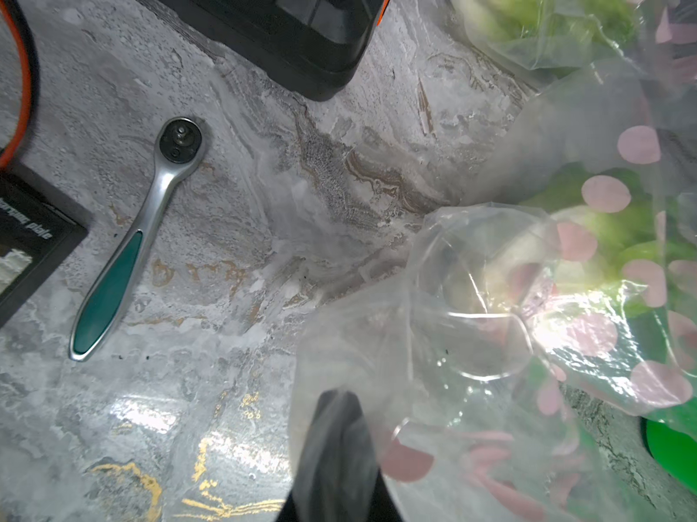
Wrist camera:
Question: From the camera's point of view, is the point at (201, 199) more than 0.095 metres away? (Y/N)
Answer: Y.

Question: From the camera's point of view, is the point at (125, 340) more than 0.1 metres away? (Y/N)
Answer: Y.

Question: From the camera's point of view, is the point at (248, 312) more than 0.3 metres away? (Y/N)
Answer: N.

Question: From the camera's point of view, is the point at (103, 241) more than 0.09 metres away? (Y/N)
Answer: Y.

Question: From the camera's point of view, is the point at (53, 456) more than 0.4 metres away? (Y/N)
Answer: N.

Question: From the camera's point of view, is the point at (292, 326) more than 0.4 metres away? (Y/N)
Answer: N.

